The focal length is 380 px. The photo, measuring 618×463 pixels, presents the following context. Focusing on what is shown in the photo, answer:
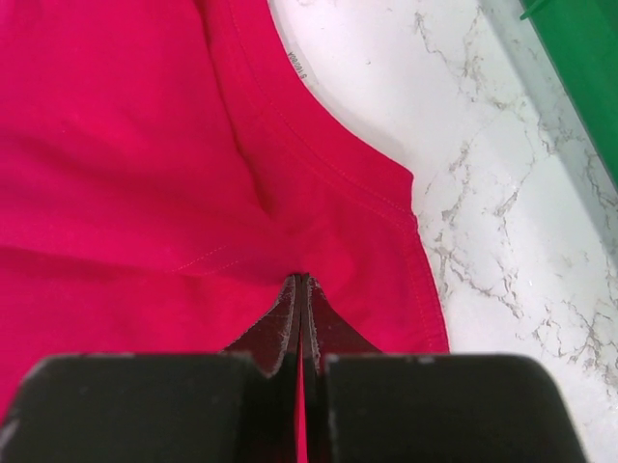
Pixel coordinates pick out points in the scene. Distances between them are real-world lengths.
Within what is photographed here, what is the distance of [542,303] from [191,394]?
0.210m

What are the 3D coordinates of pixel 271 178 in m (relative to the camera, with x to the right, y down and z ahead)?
(-0.018, -0.027, 0.190)

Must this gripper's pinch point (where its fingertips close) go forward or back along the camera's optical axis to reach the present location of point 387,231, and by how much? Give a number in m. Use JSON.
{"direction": "forward", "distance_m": 0.042}

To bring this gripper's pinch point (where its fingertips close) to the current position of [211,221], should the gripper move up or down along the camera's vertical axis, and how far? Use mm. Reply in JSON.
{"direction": "up", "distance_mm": 26}

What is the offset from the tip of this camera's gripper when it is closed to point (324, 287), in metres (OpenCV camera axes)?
(0.011, 0.007, 0.040)

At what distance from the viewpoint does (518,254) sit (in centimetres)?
19.3

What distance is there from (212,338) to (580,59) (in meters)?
0.220

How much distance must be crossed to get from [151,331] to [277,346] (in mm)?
138

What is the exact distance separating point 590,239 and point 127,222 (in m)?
0.234

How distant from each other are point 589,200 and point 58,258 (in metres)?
0.274

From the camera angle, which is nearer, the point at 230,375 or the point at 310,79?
the point at 230,375

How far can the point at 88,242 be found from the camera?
18.7cm

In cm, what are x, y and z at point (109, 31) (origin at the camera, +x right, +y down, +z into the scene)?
(-9.9, -10.1, 18.7)

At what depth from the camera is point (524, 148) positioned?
0.626ft

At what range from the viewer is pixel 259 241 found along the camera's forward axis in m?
0.187

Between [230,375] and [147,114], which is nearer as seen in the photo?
[230,375]

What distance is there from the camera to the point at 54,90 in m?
0.189

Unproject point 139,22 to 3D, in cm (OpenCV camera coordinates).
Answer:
(-8.4, -10.5, 18.6)

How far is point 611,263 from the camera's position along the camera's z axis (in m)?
0.192

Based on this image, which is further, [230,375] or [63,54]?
[63,54]

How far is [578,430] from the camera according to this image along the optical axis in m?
0.196

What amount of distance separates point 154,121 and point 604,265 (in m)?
0.242

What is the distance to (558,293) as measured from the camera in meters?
0.193

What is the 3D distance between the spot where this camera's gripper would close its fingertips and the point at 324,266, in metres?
0.042

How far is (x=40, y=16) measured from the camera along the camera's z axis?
0.615 ft
